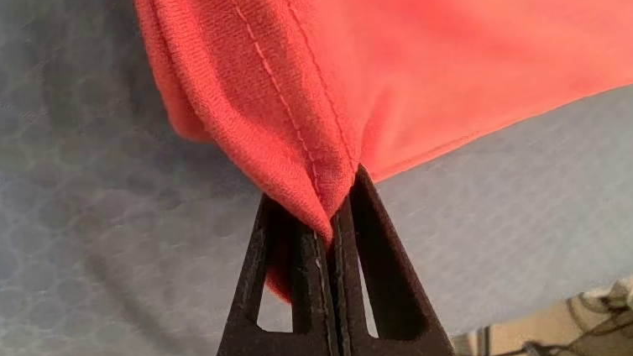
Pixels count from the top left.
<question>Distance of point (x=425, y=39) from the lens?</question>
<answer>Approximately 13.6 cm</answer>
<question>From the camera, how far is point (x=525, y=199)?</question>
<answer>Approximately 19.7 cm</answer>
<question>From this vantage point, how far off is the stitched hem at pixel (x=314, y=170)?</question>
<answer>Approximately 10.5 cm</answer>
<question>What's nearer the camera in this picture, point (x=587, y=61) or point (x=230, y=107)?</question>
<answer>Point (x=230, y=107)</answer>
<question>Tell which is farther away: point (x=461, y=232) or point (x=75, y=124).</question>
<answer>Point (x=461, y=232)</answer>
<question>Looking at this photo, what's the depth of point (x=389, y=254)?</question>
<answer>Approximately 10.2 cm</answer>
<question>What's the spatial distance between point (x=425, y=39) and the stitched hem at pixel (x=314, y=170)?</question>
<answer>Approximately 5.2 cm</answer>
